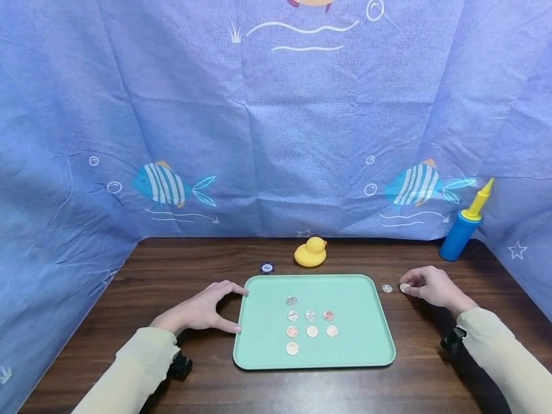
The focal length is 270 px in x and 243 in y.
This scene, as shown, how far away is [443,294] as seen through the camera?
49.0cm

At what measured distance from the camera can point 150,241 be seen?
803 mm

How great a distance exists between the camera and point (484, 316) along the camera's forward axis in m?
0.43

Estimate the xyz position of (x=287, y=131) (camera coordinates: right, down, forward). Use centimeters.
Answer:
(2.5, -17.1, 54.9)

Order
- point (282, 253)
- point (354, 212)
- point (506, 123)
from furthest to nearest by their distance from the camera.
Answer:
point (282, 253)
point (354, 212)
point (506, 123)

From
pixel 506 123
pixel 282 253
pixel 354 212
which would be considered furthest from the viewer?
pixel 282 253

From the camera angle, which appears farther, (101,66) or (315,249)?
(315,249)

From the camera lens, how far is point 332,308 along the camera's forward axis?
576 millimetres

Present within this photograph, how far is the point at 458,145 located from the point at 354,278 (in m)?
0.41

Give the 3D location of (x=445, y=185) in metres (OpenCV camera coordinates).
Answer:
(0.419, -0.058, 0.624)

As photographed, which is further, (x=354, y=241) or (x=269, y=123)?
(x=354, y=241)

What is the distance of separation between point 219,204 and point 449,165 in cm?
56.6

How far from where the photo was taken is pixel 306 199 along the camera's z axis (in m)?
0.65

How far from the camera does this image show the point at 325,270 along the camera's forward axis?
0.68 meters

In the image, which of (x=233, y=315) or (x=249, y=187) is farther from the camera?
(x=249, y=187)

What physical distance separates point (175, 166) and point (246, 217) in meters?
0.22

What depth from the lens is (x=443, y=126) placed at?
55.7 cm

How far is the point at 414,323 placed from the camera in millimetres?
545

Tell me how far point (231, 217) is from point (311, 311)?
0.33 meters

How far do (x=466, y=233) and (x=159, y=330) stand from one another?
69.5 cm

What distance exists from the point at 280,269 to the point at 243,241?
16.6 centimetres

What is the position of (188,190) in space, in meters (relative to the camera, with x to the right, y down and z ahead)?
(-0.206, -0.043, 0.658)

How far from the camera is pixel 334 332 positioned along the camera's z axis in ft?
1.74
